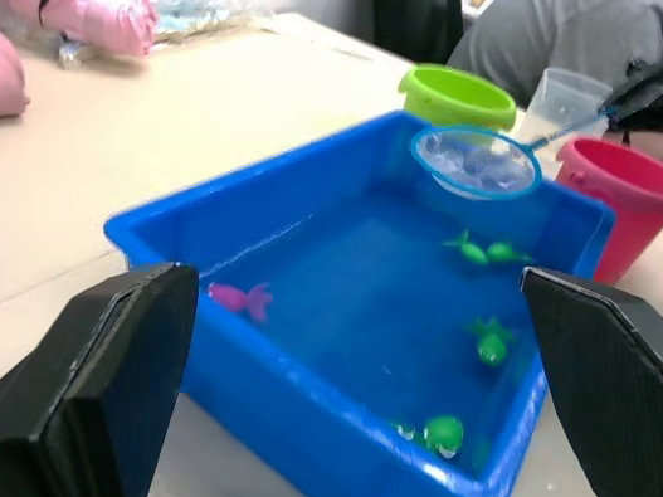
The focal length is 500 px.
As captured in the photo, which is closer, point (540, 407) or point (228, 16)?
point (540, 407)

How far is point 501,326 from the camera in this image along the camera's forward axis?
329 mm

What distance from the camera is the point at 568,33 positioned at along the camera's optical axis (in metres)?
0.898

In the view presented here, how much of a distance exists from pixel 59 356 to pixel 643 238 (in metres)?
0.435

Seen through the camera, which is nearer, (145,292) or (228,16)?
(145,292)

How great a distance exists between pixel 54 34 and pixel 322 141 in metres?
0.460

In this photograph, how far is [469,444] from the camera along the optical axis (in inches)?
9.62

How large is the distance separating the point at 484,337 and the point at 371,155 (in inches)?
6.75

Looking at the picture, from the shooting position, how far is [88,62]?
0.627 m

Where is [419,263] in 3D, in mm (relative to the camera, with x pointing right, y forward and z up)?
(65, 370, -11)

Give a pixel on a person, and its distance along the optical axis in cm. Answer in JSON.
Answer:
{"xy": [578, 27], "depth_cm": 88.7}

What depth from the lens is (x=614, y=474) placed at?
2.69 inches

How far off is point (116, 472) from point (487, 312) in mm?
307

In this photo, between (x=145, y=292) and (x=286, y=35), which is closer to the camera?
(x=145, y=292)

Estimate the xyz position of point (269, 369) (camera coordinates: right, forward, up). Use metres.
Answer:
(-0.023, 0.181, -0.044)

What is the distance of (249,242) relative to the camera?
12.52 inches

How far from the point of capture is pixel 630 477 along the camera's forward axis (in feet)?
0.213

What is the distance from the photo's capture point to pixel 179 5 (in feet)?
2.473
